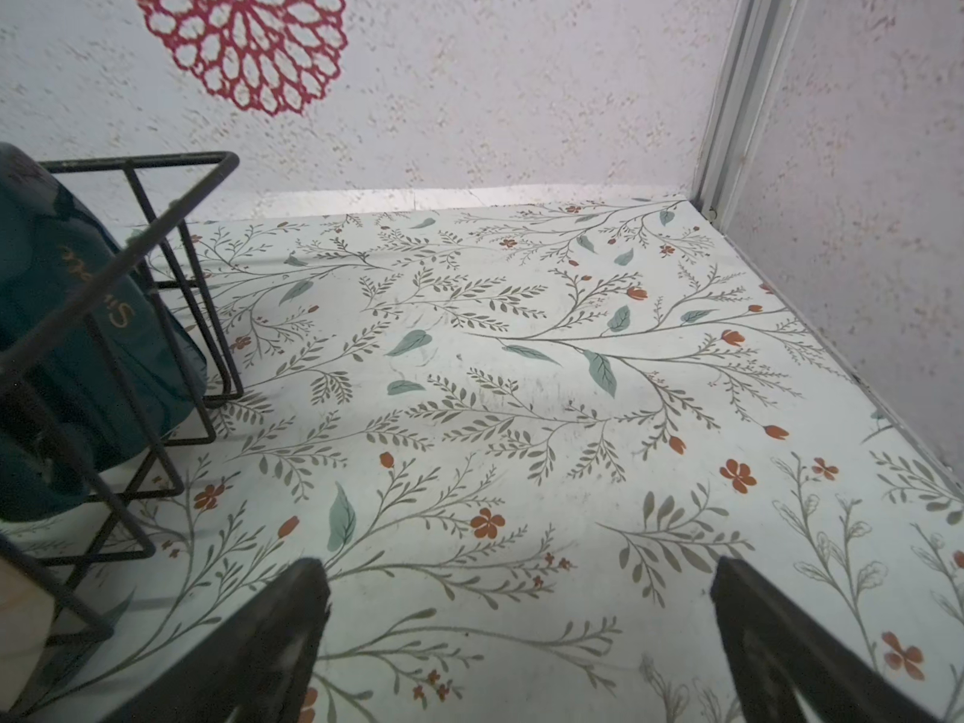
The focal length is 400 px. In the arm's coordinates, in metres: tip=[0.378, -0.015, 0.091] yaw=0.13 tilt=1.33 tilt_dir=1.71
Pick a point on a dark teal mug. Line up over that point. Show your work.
Dark teal mug: at (42, 267)
Spot straight below the gripper: (524, 679)
Error right in the image ≈ -0.164 m
Error up in the image ≈ 0.087 m
Image right, in the arm's axes = (cos(yaw), sin(yaw)) = (cos(0.13), sin(0.13)) = (0.992, 0.130)
Image up, in the arm's axes = (-sin(yaw), cos(yaw)) = (-0.130, 0.992)
Move = error right × image right + error up × image up = -0.164 × (0.992, 0.130) + 0.087 × (-0.130, 0.992) = (-0.174, 0.065) m
New position = tip + move = (0.378, -0.015) + (-0.174, 0.065) = (0.204, 0.050) m
Distance to move = √((-0.174)² + 0.065²) = 0.186 m
Lined up before moving (within 0.02 m)? 0.186 ≥ 0.02, so no
